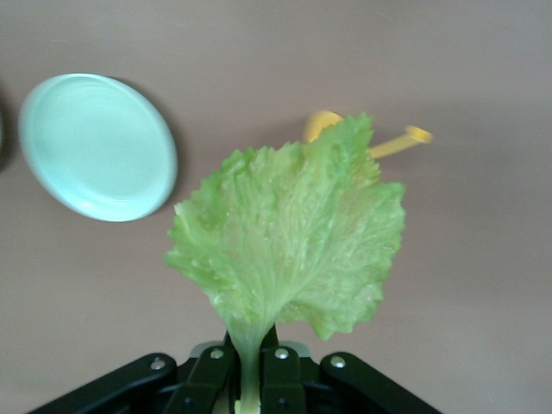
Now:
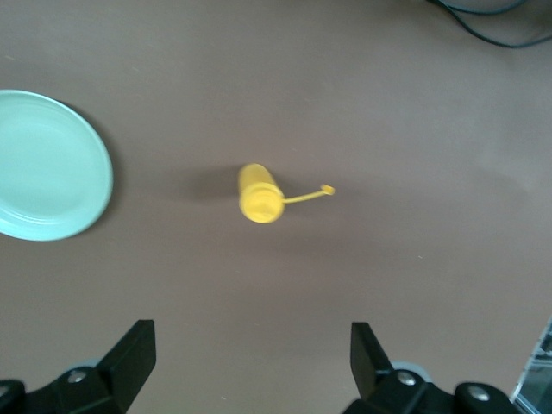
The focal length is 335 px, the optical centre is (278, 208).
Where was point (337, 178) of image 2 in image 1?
[434, 114]
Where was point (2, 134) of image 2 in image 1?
[71, 122]
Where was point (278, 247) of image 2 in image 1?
hidden
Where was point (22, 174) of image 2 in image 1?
[96, 158]
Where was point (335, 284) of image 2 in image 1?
[438, 244]
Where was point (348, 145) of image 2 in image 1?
[448, 67]
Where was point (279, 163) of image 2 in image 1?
[355, 106]
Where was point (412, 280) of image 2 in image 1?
[548, 234]
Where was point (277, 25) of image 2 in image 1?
out of view
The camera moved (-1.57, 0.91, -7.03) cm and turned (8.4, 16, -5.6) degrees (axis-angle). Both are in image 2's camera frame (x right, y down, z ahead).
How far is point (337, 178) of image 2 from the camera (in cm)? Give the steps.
Same point in image 1: (434, 114)
Lens distortion: small
With the camera's turn undone = (434, 114) rotated by (-8.4, -16, 5.6) degrees = (333, 181)
Disparity in x = 333 - 337 = -4 px, too small to triangulate
Estimated depth: about 52.6 cm
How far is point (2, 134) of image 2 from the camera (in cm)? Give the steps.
Same point in image 1: (71, 122)
Lens distortion: small
With the camera's turn undone = (71, 122) rotated by (-8.4, -16, 5.6) degrees = (-68, 129)
Disparity in x = -68 - 2 = -70 px
Pixels from centre = -68 - 278 = -346 px
Depth = (focal length * move right - pixels from centre * move ahead) / disparity = (335 * (-1.57) - (-346) * (-7.03)) / (-70) = (-525.95 - 2432.38) / (-70) = -2958.33 / (-70) = 42.3 cm
